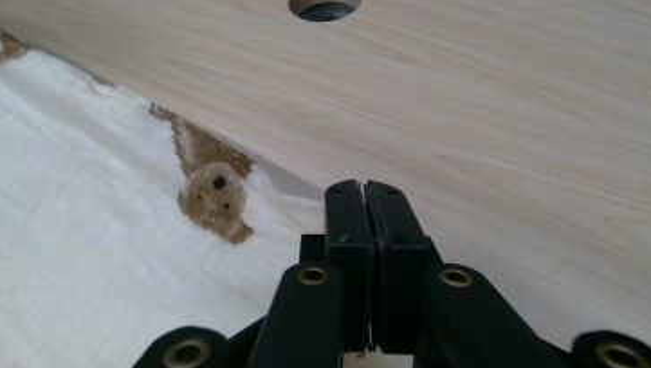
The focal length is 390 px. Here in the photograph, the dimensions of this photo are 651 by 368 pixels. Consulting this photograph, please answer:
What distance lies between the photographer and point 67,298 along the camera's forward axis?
16.7 cm

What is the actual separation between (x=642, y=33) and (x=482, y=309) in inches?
9.59

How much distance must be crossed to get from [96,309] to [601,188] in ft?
0.733

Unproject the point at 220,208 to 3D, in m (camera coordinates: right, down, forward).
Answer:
(-0.046, 0.011, 0.170)

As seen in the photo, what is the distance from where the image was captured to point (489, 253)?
16.1 centimetres

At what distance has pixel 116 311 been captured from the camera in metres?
0.162

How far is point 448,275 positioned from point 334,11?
0.810ft

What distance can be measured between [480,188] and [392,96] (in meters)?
0.069

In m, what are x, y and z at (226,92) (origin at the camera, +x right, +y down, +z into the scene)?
(-0.057, -0.052, 0.225)

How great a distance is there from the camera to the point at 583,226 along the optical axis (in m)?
0.163

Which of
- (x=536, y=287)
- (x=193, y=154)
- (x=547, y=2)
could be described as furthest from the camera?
(x=547, y=2)

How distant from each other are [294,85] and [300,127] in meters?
0.031

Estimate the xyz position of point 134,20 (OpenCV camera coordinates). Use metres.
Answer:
(-0.134, -0.114, 0.272)

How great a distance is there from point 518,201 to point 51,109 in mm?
245

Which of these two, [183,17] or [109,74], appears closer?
[109,74]

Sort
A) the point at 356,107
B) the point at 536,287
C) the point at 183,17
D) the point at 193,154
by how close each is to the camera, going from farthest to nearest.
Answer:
1. the point at 183,17
2. the point at 356,107
3. the point at 193,154
4. the point at 536,287

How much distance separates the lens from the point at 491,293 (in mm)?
65

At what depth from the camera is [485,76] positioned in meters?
0.213

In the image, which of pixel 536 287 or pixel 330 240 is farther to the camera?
pixel 536 287

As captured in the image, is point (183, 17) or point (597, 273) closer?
point (597, 273)

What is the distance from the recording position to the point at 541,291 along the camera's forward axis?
15.1 cm

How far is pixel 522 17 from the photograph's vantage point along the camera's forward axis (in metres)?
0.236

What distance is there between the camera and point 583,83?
0.204m
